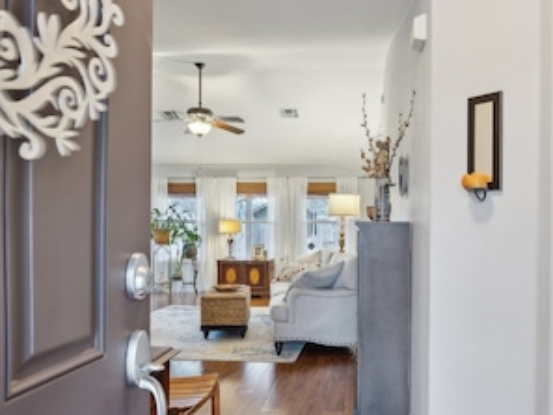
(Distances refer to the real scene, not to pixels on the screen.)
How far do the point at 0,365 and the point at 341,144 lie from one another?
8080 mm

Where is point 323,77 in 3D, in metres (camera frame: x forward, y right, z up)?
(6.41, 0.58, 1.54)

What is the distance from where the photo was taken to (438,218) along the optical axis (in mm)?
2373

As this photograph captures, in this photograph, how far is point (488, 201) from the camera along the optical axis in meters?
2.15

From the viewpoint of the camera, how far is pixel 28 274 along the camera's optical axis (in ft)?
2.09

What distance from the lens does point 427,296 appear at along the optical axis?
8.04 feet

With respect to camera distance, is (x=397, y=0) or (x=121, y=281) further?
(x=397, y=0)

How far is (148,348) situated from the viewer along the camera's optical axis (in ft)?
2.88

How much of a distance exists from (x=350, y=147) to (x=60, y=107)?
8.06m

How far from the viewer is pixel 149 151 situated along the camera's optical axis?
3.27 ft

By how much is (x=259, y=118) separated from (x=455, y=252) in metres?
5.76

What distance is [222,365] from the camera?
444 centimetres

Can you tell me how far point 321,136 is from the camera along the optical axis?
8.28 m

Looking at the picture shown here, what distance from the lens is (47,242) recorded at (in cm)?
67

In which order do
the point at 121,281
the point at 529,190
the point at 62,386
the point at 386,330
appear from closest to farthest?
1. the point at 62,386
2. the point at 121,281
3. the point at 529,190
4. the point at 386,330

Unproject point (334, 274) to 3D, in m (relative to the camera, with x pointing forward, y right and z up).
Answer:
(4.68, 0.53, -0.60)

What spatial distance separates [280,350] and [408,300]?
206 centimetres

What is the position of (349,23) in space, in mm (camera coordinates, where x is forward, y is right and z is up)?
(3911, 545, 1329)

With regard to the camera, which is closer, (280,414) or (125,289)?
(125,289)

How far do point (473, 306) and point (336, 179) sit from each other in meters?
7.04

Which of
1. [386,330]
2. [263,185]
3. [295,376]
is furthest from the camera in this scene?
[263,185]

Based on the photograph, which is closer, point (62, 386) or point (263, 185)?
point (62, 386)

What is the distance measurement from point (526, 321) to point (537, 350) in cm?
12
